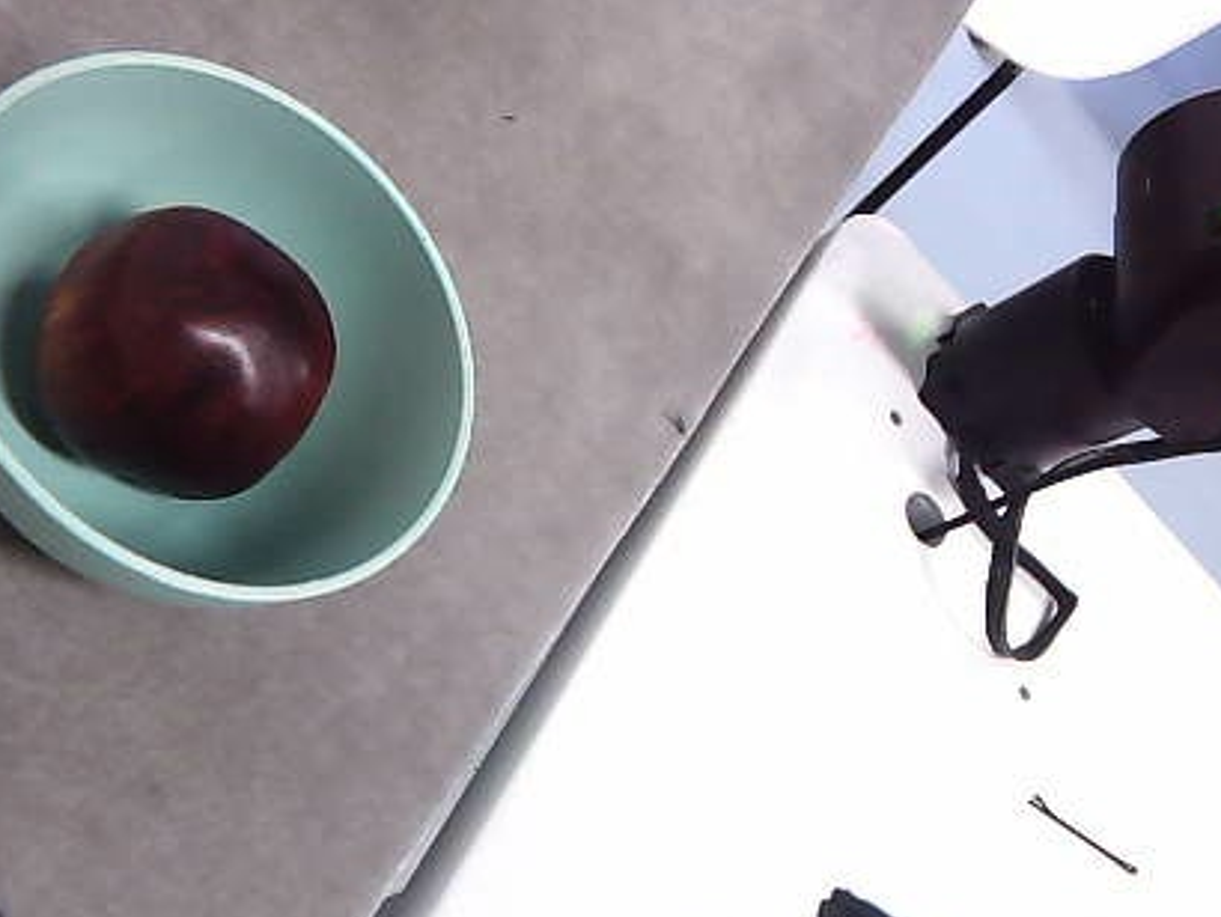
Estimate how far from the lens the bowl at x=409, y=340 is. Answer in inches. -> approx. 12.5 in
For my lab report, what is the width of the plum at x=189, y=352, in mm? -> approx. 59 mm
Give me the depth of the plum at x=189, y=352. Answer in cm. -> approx. 27.1 cm
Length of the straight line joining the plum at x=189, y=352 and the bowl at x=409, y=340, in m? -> approx. 0.065 m
